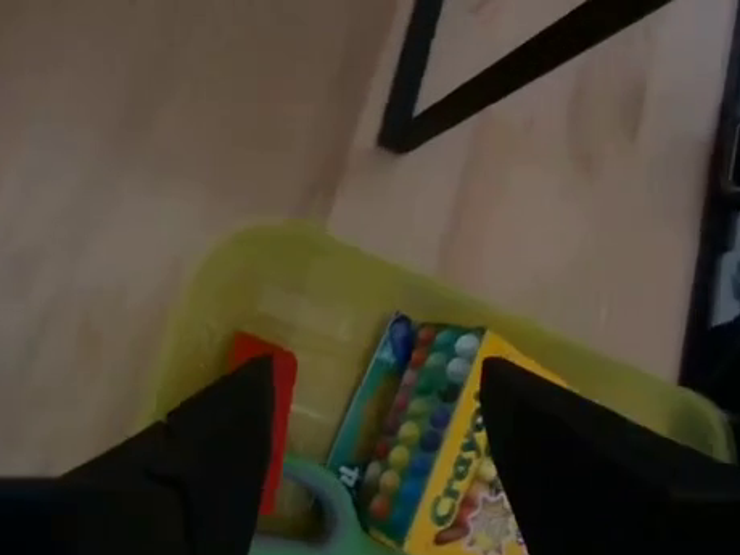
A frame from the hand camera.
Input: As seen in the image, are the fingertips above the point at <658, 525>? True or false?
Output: True
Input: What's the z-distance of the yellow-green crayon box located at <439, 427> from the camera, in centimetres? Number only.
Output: 16.2
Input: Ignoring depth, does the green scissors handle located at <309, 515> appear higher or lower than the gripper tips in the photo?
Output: Lower
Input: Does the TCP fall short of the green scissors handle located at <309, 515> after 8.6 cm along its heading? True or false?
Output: False
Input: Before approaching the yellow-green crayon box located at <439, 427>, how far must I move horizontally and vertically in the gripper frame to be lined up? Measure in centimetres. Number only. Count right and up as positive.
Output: (2.1, -3.9)
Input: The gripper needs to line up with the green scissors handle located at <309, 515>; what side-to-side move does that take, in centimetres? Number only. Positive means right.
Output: -2.0
